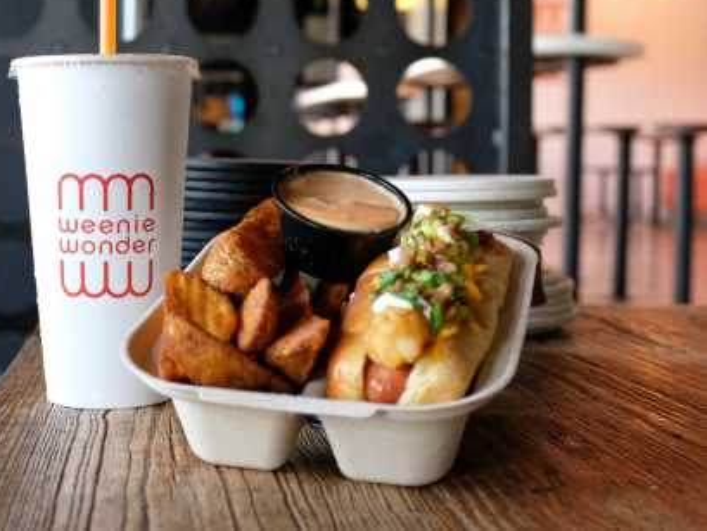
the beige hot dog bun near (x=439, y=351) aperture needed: 2.7 in.
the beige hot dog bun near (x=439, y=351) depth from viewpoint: 24.5 in.
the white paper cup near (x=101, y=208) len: 6.9 in.
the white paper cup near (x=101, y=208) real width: 2.9 in.
